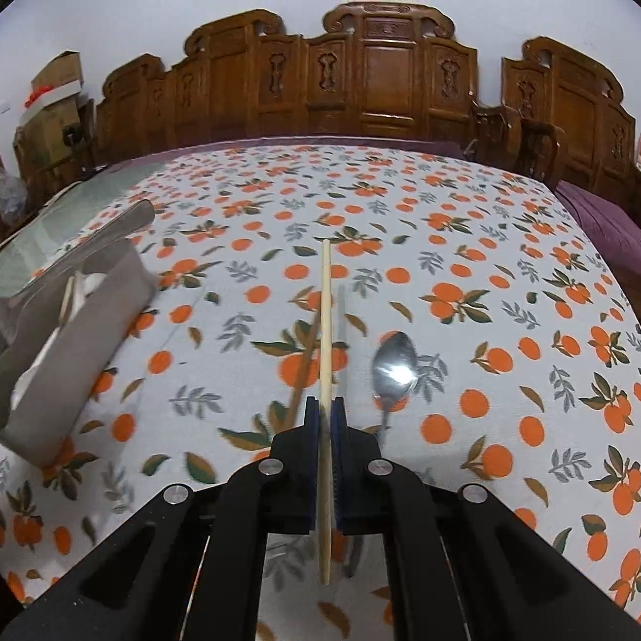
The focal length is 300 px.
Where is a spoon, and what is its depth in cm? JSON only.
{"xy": [395, 377], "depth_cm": 18.5}
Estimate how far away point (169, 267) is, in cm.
27.9
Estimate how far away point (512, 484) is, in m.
0.13
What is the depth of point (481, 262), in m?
0.26
